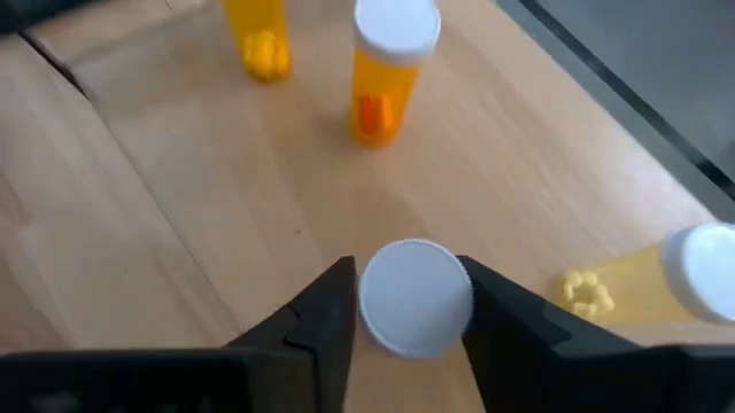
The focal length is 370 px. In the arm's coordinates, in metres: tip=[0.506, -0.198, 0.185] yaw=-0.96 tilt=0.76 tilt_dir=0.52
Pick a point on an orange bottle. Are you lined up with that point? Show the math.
Orange bottle: pixel (392, 69)
Spot straight below the gripper: (410, 270)
Offset right in the picture ≈ -0.007 m
Offset up in the picture ≈ 0.060 m
Picture right, in the arm's axes = (cos(yaw), sin(yaw)) = (cos(-0.96), sin(-0.96)) = (0.574, -0.819)
Picture up, in the arm's axes = (-sin(yaw), cos(yaw)) = (0.819, 0.574)
Move = offset right × picture right + offset up × picture up = -0.007 × (0.574, -0.819) + 0.060 × (0.819, 0.574) = (0.045, 0.040) m
New position = tip + move = (0.506, -0.198) + (0.045, 0.040) = (0.551, -0.158) m
Distance to move = √(0.045² + 0.040²) = 0.060 m
Lined up (within 0.02 m)? 0.060 ≥ 0.02, so no
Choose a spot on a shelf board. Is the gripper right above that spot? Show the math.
Shelf board: pixel (172, 207)
Spot straight below the gripper: (410, 270)
Offset right in the picture ≈ -0.086 m
Offset up in the picture ≈ 0.030 m
Picture right, in the arm's axes = (cos(yaw), sin(yaw)) = (cos(-0.96), sin(-0.96)) = (0.574, -0.819)
Picture up, in the arm's axes = (-sin(yaw), cos(yaw)) = (0.819, 0.574)
Move = offset right × picture right + offset up × picture up = -0.086 × (0.574, -0.819) + 0.030 × (0.819, 0.574) = (-0.025, 0.088) m
New position = tip + move = (0.506, -0.198) + (-0.025, 0.088) = (0.481, -0.110) m
Distance to move = √((-0.025)² + 0.088²) = 0.091 m
Lined up (within 0.02 m)? 0.091 ≥ 0.02, so no
